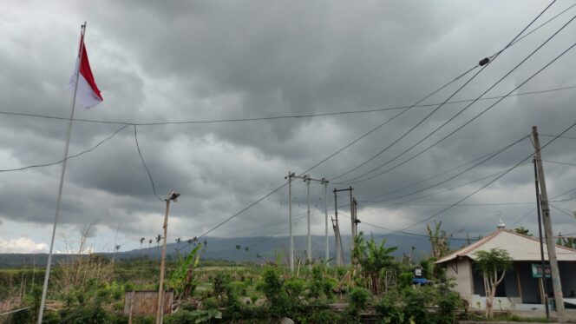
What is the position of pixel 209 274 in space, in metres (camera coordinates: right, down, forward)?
(-5.56, 7.93, 28.16)

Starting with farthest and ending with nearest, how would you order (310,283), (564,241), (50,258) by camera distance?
(564,241), (310,283), (50,258)

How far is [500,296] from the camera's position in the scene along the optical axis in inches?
921

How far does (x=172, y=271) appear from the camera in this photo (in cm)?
1866

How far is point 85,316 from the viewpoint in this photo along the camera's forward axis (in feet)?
48.6

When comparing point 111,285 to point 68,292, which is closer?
point 68,292

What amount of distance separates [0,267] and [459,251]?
47.6 meters

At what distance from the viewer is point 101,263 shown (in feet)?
69.7

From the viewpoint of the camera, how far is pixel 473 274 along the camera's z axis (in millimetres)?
22984

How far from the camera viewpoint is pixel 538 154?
1795cm

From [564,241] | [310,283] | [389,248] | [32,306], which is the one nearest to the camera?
[32,306]

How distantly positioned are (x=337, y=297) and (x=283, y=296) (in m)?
5.17

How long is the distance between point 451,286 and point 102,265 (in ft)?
60.5

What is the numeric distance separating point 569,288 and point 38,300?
26.6 meters

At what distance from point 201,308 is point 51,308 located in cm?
564

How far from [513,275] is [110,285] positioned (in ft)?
73.4

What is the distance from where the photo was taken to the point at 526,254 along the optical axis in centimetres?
2155

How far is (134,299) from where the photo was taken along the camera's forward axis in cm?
1209

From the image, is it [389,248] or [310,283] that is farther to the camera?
[389,248]

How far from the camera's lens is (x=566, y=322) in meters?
15.7

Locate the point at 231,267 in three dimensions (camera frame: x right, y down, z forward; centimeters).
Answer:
(-481, 896, 3366)

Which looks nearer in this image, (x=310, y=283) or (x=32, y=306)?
(x=32, y=306)

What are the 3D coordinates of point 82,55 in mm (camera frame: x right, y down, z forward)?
(-6828, -3551, 13227)
